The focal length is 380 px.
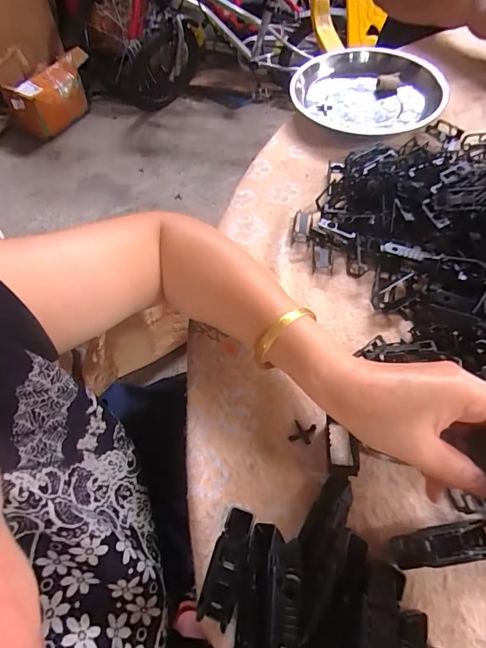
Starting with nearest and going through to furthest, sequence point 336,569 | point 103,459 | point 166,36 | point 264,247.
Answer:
1. point 336,569
2. point 103,459
3. point 264,247
4. point 166,36

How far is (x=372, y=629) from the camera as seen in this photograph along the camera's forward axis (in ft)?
0.717

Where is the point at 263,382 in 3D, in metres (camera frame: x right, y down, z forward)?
(0.017, 0.049, 0.319)

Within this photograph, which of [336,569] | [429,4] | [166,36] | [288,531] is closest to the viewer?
[336,569]

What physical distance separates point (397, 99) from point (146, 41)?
1.384 metres

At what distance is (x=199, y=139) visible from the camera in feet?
5.401

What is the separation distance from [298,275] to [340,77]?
13.68 inches

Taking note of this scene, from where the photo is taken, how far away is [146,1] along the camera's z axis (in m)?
1.408

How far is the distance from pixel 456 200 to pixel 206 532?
35.8 centimetres

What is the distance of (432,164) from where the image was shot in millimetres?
389

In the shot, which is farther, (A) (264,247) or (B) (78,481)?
(A) (264,247)

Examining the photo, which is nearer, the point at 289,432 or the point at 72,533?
the point at 72,533

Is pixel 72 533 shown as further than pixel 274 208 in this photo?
No

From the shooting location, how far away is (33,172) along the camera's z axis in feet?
5.203

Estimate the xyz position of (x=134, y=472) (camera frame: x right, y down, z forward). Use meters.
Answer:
(-0.094, 0.129, 0.329)

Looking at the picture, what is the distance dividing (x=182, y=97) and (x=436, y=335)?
1.771 m

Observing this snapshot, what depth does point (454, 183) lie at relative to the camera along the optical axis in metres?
0.364

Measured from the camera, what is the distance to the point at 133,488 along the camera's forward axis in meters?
0.324

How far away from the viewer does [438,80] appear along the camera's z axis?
463 millimetres

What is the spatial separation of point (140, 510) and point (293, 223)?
0.306 metres

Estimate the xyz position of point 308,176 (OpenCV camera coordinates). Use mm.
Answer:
(75, -169, 433)

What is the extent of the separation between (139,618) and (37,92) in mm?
1699

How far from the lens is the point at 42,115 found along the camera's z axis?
1421 mm
